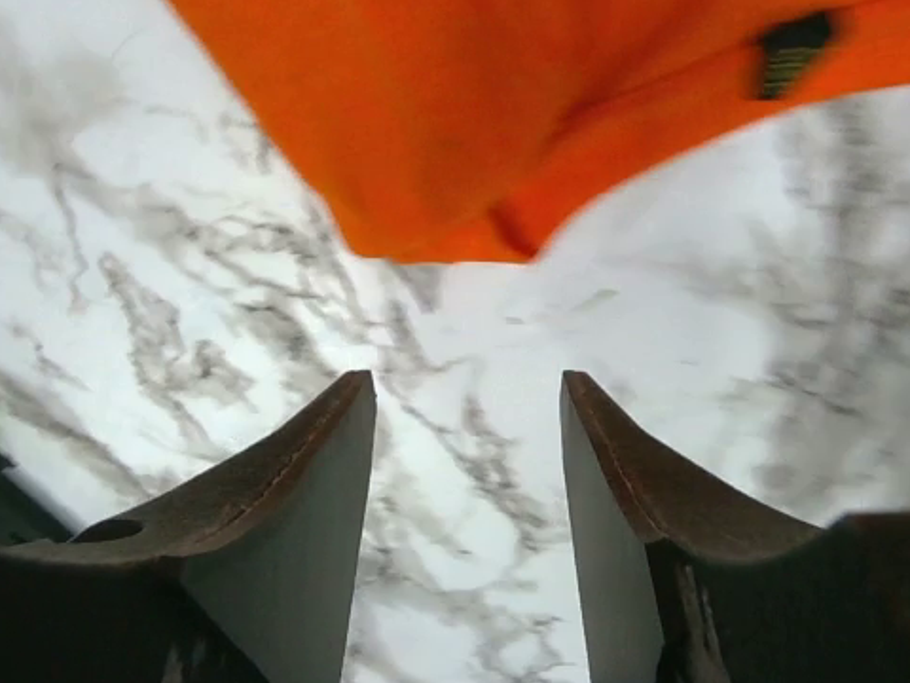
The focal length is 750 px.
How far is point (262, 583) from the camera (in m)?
0.079
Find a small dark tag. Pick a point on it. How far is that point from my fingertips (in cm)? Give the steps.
Where the fingertips would meet: pixel (465, 387), depth ≈ 14.9 cm
Small dark tag: pixel (791, 46), depth ≈ 14.9 cm
Ahead = object depth - fingertip depth = 14.9 - 14.9 = 0.0 cm
Right of the fingertips ≈ 6.5 cm
Down from the fingertips ≈ -6.8 cm
Straight-line distance = √(ahead² + right² + down²) = √(0.0² + 6.5² + (-6.8)²) = 9.4 cm
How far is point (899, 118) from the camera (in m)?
0.167
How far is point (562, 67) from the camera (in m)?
0.152
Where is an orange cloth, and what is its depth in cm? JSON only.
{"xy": [473, 23], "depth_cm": 14.9}
